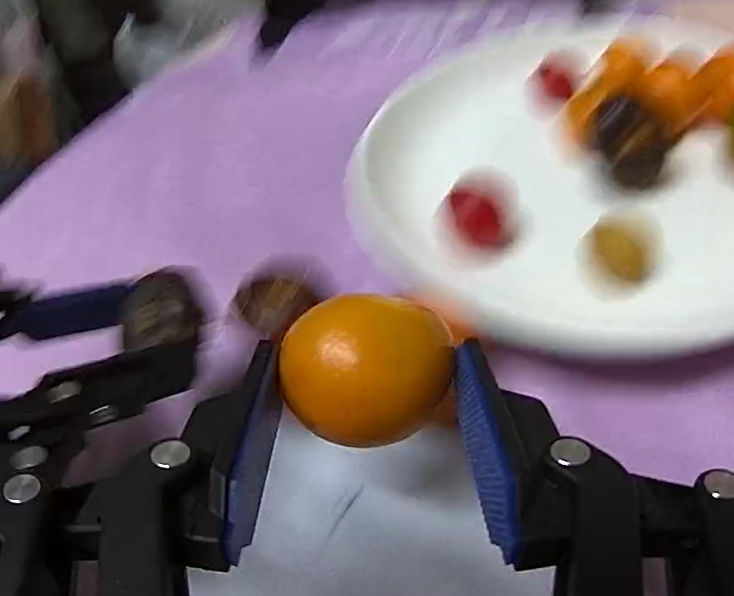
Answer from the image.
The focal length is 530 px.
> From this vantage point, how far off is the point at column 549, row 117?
27.6 cm
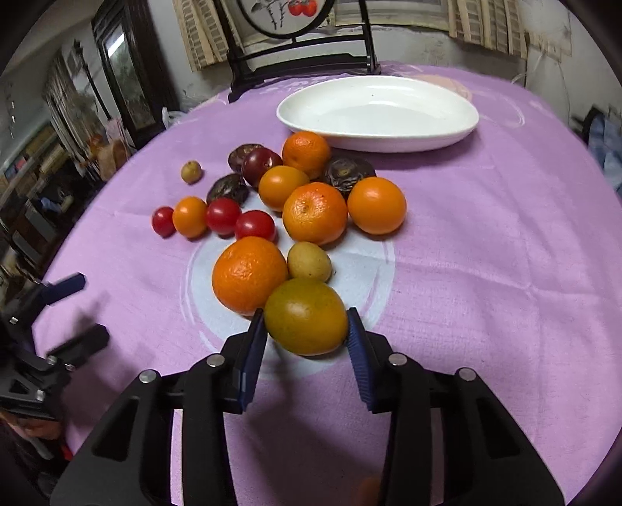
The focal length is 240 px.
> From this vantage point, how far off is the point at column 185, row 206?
18.2 cm
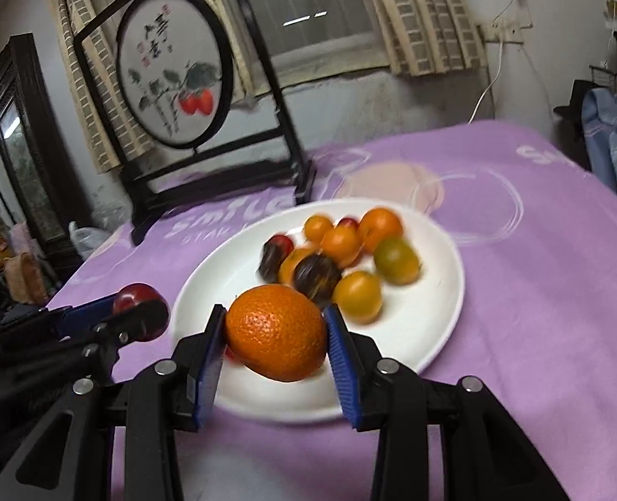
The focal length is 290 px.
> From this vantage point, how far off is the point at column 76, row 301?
35.3 cm
